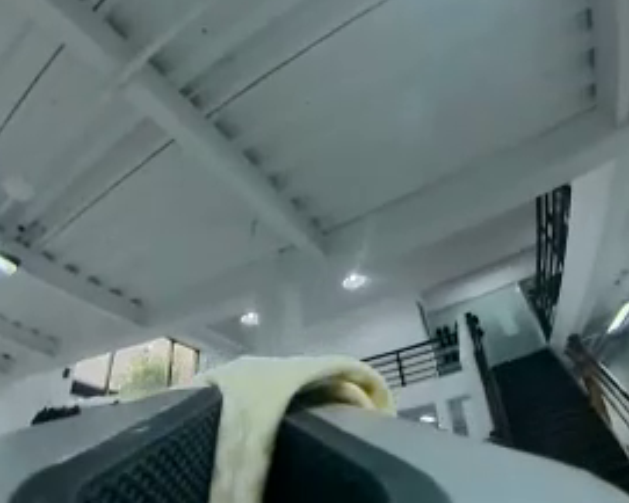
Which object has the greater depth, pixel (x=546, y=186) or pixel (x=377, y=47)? pixel (x=546, y=186)
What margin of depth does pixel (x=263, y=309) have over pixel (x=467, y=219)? approx. 52 centimetres
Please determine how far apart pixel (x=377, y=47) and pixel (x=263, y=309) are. approx. 190 centimetres
